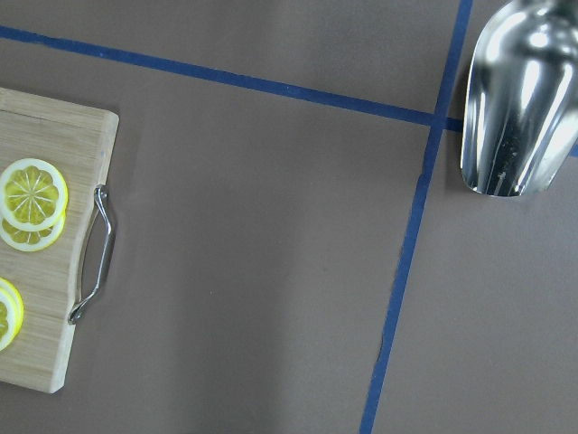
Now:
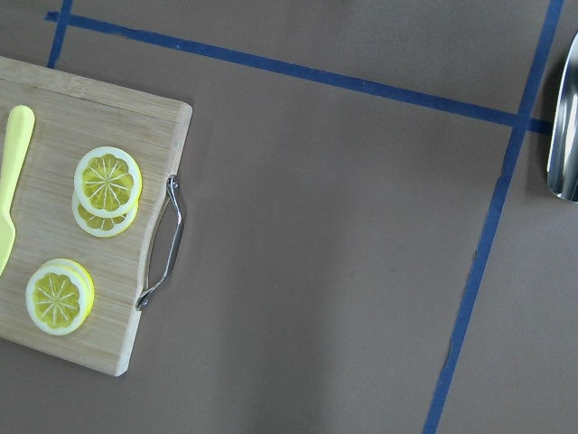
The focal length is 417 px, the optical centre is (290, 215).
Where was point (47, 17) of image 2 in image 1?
out of view
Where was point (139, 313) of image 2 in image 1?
[73, 327]
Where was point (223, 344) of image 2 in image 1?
[161, 352]
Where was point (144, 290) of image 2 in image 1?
[77, 303]
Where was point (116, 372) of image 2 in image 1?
[51, 389]
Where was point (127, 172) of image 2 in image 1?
[52, 183]
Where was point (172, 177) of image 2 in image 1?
[100, 187]
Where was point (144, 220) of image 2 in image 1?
[72, 232]
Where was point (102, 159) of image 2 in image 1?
[25, 172]
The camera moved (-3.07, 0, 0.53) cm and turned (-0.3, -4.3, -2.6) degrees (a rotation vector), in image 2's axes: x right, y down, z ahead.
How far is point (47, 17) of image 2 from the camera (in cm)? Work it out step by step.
In image 1: out of view, so can't triangulate
Estimated depth ~ 37.8 cm
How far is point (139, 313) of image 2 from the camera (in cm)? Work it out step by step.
In image 1: (73, 327)
Lens distortion: small
Without the rotation = (73, 327) rotated by (0.3, 4.3, 2.6) degrees = (107, 312)
Disparity in x = 107 - 139 = -32 px
Pixels from centre = 107 - 290 = -183 px
Depth = (focal length * move right - pixels from centre * move ahead) / disparity = (417 * (-3.07) - (-183) * 0.53) / (-32) = (-1280.19 - (-96.99)) / (-32) = -1183.2 / (-32) = 37.0 cm
